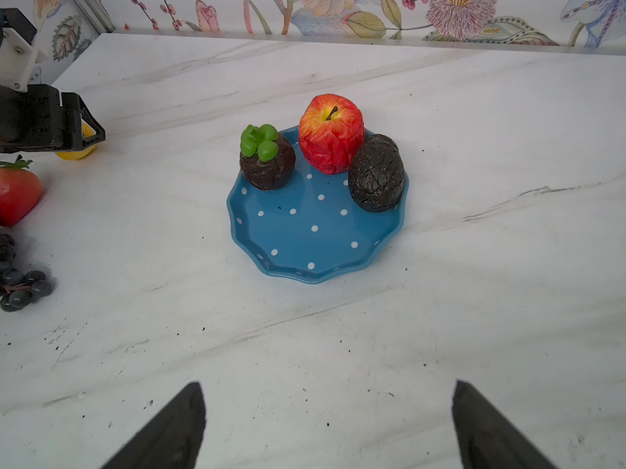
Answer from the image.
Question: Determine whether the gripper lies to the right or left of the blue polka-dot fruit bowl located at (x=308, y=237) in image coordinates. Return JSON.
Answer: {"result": "right"}

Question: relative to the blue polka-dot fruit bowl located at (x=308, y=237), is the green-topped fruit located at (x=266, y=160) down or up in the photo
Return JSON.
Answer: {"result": "up"}

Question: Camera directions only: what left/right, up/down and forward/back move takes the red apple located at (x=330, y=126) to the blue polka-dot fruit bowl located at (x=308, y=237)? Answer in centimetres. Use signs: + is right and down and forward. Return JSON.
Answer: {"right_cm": -2.2, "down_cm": 10.3, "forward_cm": 2.0}

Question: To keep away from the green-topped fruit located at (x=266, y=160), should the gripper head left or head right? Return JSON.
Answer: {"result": "right"}

